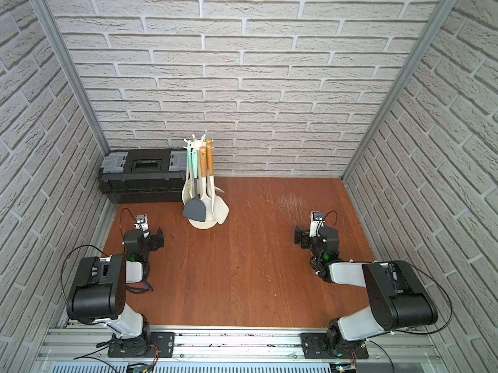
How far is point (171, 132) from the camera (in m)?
1.07
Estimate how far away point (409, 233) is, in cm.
84.6
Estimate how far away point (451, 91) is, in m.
0.69
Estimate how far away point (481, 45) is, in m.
0.61
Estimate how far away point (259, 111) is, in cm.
99.4
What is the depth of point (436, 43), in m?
0.75
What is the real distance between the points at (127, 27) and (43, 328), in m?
1.00
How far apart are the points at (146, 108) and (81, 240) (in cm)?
60.0
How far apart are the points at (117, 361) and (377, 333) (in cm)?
72.0
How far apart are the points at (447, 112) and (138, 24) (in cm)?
98.0
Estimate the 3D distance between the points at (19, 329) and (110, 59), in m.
0.89
